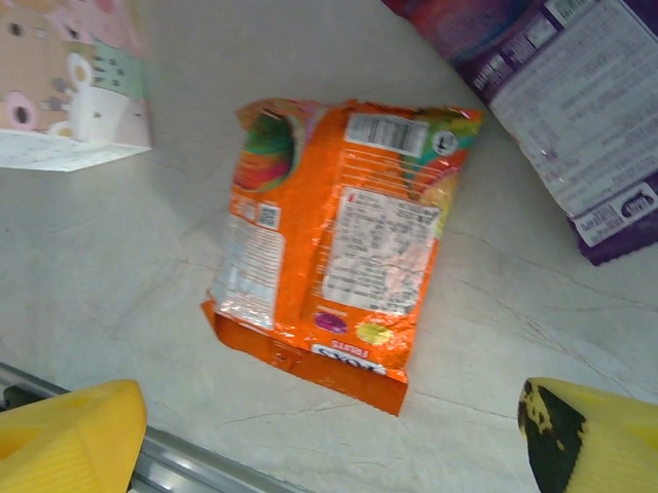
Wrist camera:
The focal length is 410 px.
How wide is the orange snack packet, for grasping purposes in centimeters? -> 11.1
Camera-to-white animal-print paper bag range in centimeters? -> 24.5
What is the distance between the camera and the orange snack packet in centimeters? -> 19.9
